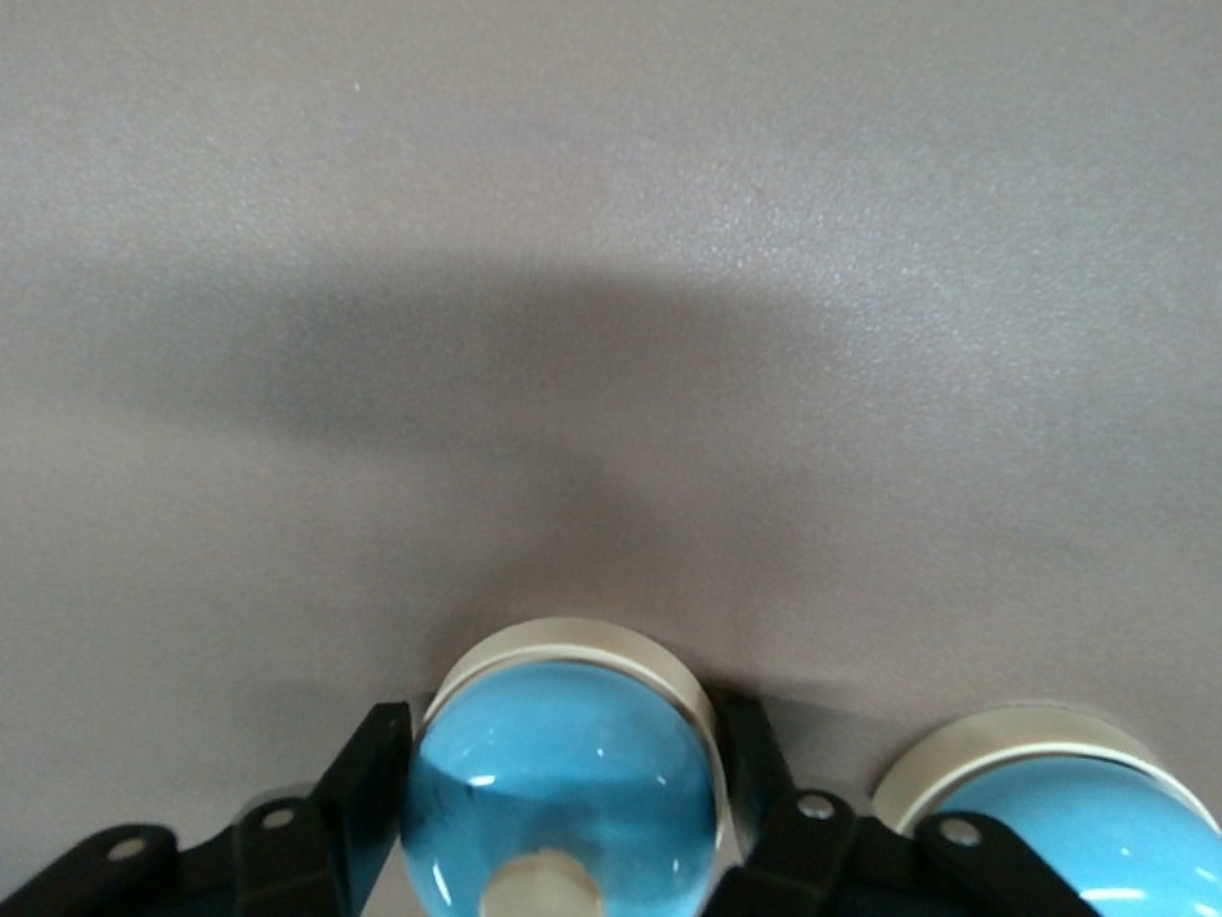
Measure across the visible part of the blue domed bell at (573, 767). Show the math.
Actual size ≈ 5.5 cm
Edge pixels: (411, 767), (722, 767)
Size in pixels = 722 - 411 = 311 px
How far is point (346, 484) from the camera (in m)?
0.148
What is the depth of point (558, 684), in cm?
12.8
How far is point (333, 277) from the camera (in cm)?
14.1
